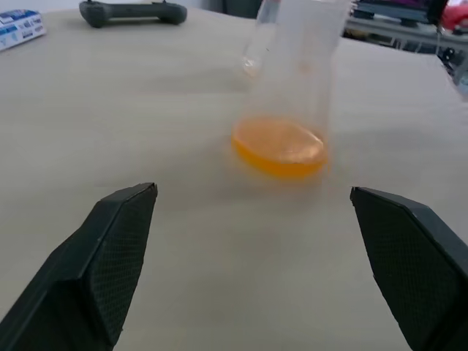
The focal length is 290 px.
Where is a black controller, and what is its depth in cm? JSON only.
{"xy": [96, 12], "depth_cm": 53.9}
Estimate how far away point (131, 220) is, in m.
0.077
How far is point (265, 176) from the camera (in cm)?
23.2
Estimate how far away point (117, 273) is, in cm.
6.8
